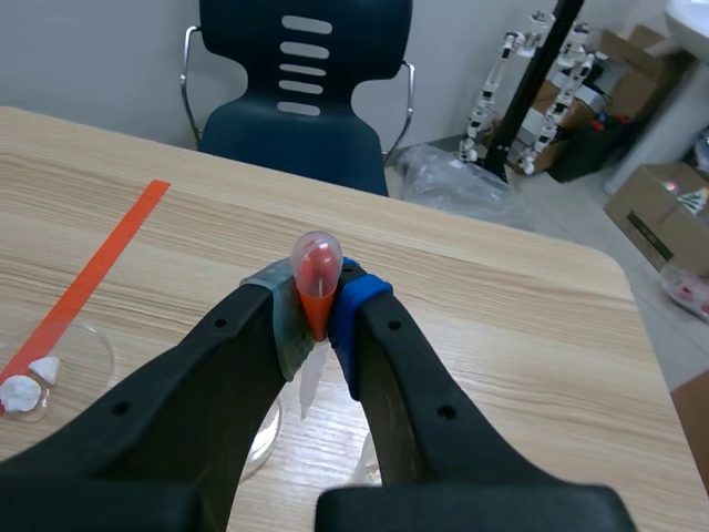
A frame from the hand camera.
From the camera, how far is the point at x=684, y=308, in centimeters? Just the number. 154.7
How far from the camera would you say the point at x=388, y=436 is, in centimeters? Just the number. 7.8
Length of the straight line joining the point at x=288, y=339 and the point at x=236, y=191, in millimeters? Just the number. 392
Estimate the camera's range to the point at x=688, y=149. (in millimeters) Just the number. 1743
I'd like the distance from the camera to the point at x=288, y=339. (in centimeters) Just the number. 10.8
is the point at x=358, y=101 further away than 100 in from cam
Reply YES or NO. NO
